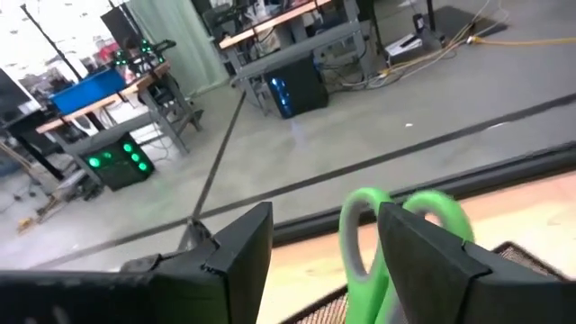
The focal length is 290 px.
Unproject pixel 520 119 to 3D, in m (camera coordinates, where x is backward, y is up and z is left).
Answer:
(-1.649, 0.262, -1.314)

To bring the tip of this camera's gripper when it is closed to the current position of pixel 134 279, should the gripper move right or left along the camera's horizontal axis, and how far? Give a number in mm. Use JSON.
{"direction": "left", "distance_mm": 30}

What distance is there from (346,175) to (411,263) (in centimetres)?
178.4

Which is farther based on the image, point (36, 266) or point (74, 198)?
point (74, 198)

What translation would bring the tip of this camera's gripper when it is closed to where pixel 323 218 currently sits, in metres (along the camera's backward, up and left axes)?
(-0.221, -0.041, -0.027)

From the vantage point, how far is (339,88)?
2989mm

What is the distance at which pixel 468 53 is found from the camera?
100.22 inches

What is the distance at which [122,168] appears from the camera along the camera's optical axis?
2974 millimetres

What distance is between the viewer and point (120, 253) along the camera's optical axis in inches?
83.64

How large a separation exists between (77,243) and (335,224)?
9.618ft

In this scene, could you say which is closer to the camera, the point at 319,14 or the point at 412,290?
the point at 412,290

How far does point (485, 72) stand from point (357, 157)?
124.6 cm

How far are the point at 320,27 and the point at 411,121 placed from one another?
1495 mm

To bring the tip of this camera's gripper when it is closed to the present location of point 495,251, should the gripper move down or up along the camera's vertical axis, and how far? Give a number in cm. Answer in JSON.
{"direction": "down", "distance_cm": 4.0}

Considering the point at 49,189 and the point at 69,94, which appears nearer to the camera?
the point at 69,94

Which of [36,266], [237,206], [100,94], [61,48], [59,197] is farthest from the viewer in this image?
[61,48]

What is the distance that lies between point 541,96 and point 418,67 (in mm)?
1130

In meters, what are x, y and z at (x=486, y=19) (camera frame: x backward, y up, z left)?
(-2.984, 1.508, -2.023)

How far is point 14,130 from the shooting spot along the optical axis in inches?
129.90

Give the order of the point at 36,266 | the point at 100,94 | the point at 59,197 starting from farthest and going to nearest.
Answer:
1. the point at 59,197
2. the point at 100,94
3. the point at 36,266

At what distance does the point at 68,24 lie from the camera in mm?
3826

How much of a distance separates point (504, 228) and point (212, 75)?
17.151 ft

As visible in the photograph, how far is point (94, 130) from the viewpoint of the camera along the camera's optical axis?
3.387 metres

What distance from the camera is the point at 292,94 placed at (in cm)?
286.0

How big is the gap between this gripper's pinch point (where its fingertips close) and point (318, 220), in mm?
226

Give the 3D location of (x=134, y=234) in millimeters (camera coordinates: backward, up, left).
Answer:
(-2257, -540, 1216)

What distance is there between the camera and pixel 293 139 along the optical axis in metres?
2.505
